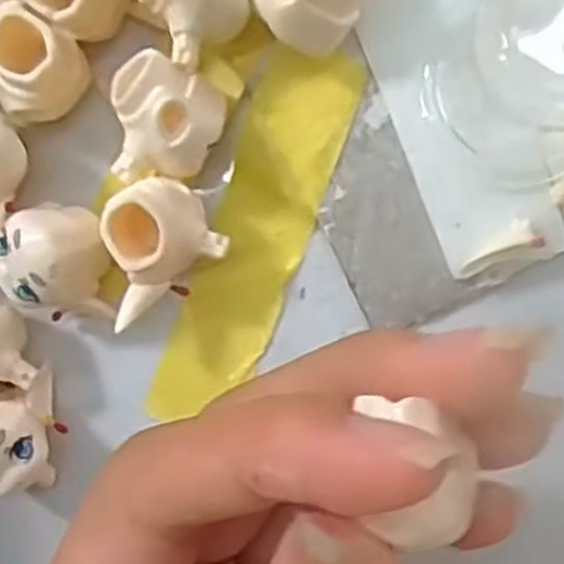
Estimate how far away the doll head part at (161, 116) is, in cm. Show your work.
Edge pixels: (158, 50), (158, 175)
Actual size ≈ 2.4 cm
Size in pixels = 175 − 50 = 125 px
Focal length ≈ 850 px
Distance from the camera = focal length × actual size ÷ size in pixels = 850 × 2.4 ÷ 125 = 16.3 cm
